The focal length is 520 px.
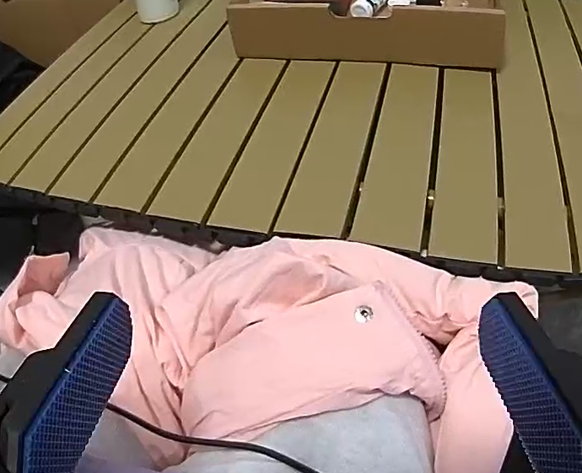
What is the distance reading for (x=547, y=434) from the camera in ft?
0.267

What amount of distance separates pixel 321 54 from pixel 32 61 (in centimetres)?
73.2

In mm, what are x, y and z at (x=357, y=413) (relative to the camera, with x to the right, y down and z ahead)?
(36, 101, 279)

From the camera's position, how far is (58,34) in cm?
89.9

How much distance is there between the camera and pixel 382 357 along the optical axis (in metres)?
0.293

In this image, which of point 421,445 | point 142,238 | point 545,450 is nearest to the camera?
point 545,450

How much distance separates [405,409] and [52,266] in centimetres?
32.1

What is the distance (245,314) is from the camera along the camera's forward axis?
0.315 meters

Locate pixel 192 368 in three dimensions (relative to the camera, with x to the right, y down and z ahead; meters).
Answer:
(-0.064, 0.087, 0.329)

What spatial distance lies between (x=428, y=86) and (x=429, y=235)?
20.3 cm

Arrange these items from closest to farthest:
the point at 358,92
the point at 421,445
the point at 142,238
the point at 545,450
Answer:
the point at 545,450 → the point at 421,445 → the point at 142,238 → the point at 358,92

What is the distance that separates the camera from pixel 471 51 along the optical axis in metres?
0.507

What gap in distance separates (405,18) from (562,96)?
0.190 m

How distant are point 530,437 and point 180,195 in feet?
1.289

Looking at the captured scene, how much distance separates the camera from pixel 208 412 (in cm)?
30.2

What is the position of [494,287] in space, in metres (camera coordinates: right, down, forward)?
(0.145, 0.039, 0.351)

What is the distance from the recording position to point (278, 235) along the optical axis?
0.407 metres

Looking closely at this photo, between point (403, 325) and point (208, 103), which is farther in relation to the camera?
point (208, 103)

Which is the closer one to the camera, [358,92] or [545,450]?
[545,450]

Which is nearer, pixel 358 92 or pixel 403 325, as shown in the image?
pixel 403 325

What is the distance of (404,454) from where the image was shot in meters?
0.270

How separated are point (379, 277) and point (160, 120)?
30.8cm

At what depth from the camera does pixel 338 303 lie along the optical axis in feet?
1.026
